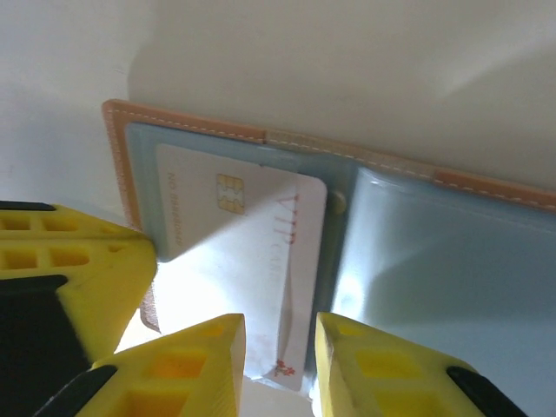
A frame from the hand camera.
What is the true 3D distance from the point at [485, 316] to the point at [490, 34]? 6.0 centimetres
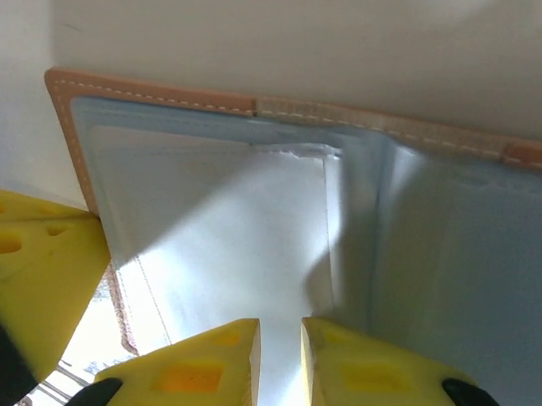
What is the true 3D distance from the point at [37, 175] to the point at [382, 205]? 10.8 centimetres
